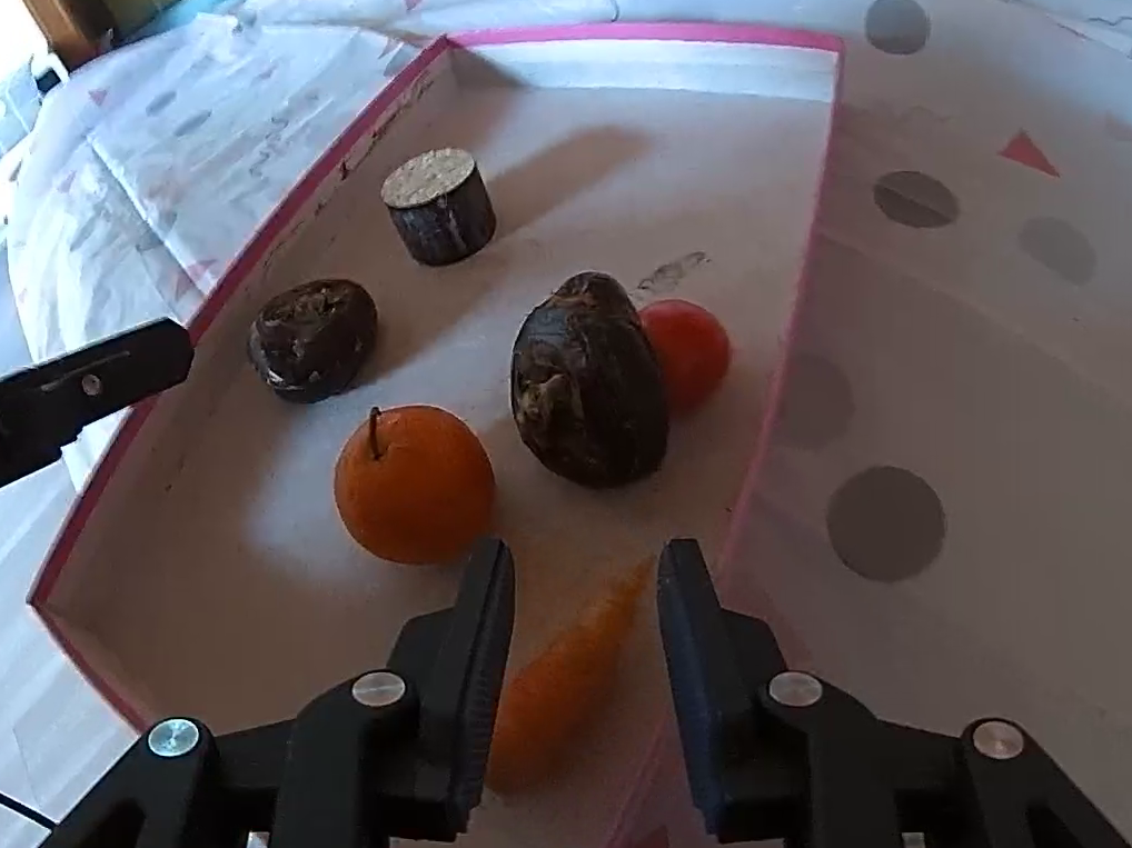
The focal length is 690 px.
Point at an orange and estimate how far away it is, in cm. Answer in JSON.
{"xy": [410, 476], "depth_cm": 14.6}
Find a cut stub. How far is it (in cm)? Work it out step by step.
Pixel: (435, 200)
Endpoints: (395, 227), (485, 187)
Apparent size = √((485 − 395)² + (227 − 187)²) = 98 px
Actual size ≈ 3.3 cm
Depth = focal length × actual size ÷ apparent size = 690 × 3.3 ÷ 98 = 23.2 cm
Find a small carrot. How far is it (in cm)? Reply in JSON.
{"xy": [558, 691], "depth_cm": 13.5}
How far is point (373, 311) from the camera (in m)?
0.209
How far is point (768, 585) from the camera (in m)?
0.149
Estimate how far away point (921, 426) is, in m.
0.163
